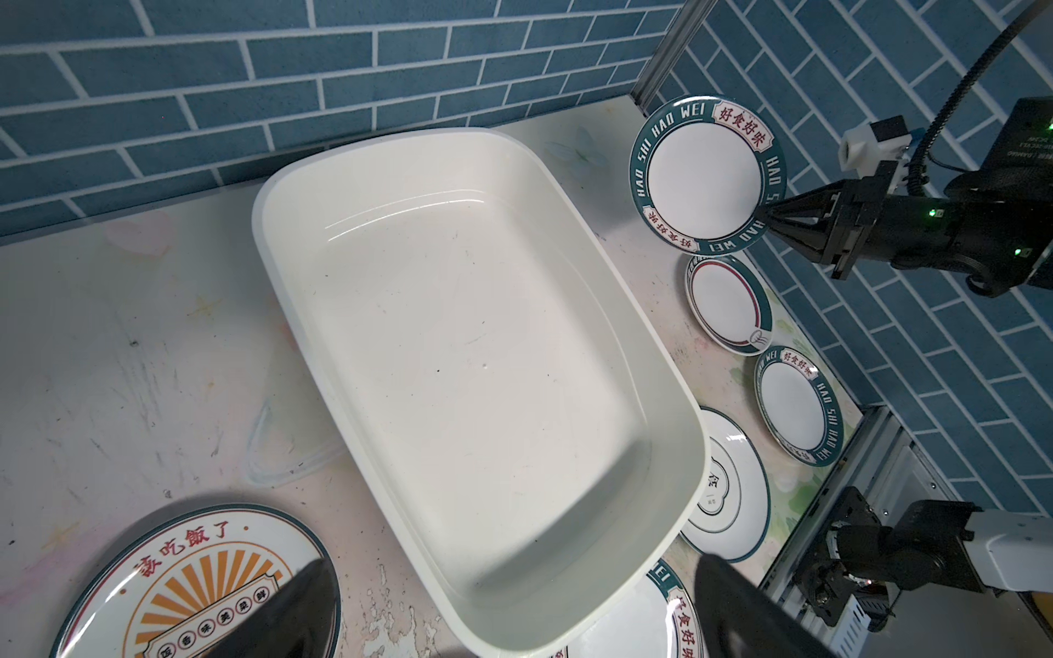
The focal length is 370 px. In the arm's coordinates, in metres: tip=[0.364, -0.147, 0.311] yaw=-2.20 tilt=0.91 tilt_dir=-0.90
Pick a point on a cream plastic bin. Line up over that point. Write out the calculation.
Cream plastic bin: pixel (510, 401)
Going straight down, the gripper lands at: (417, 544)
Gap right in the picture ≈ 0.100 m
Gap up in the picture ≈ 0.133 m
Picture right, in the arm's axes = (cos(yaw), sin(yaw)) = (cos(-2.20), sin(-2.20)) = (-0.589, -0.808)
Picture up, in the arm's axes = (-sin(yaw), cos(yaw)) = (0.808, -0.589)
Move = gap right × picture right + gap up × picture up = 0.100 × (-0.589, -0.808) + 0.133 × (0.808, -0.589) = (0.049, -0.159) m
New position = tip + move = (0.364, -0.147) + (0.049, -0.159) = (0.413, -0.306) m
Length of the move = √(0.049² + (-0.159)²) = 0.166 m
Already lined up (within 0.02 m)? 0.166 ≥ 0.02, so no
